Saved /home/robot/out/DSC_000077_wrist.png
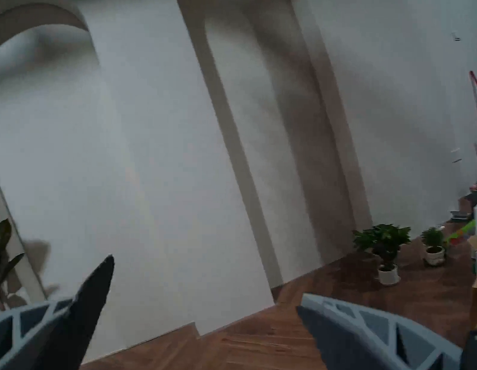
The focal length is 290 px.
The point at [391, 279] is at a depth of 157 centimeters.
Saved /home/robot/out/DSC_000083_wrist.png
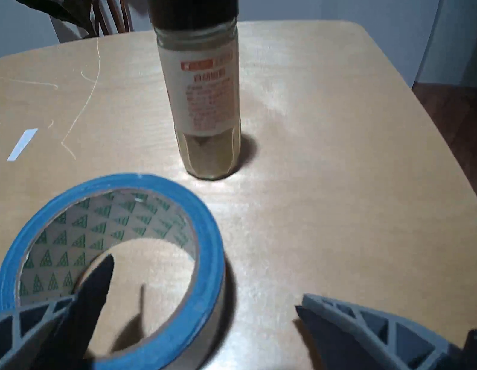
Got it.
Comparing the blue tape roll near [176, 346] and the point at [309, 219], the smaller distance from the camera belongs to the blue tape roll near [176, 346].
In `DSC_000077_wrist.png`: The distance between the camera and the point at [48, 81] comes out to 152 centimeters.
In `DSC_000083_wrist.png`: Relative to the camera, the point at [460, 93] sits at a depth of 171 centimeters.
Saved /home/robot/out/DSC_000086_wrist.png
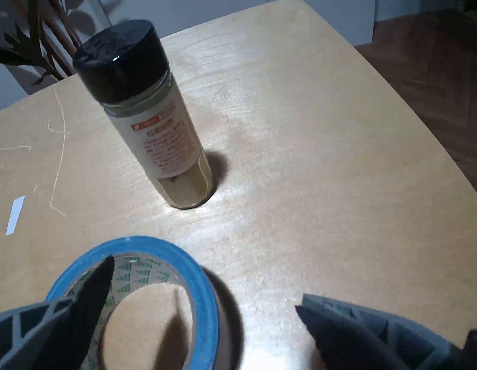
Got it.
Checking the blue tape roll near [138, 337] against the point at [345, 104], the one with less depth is the blue tape roll near [138, 337].
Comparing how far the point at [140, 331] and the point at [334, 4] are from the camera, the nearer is the point at [140, 331].
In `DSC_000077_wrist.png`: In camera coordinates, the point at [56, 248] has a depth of 154 centimeters.
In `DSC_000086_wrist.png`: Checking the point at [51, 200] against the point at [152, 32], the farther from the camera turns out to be the point at [51, 200].
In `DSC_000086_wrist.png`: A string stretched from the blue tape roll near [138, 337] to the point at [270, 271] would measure 9 centimeters.
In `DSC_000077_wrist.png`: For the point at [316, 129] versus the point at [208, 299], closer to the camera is the point at [208, 299].
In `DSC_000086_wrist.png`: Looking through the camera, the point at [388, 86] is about 25 centimeters away.
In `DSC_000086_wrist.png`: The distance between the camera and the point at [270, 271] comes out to 17 centimeters.
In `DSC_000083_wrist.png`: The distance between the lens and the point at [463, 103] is 163 centimeters.
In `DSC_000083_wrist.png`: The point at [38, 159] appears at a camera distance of 22 centimeters.
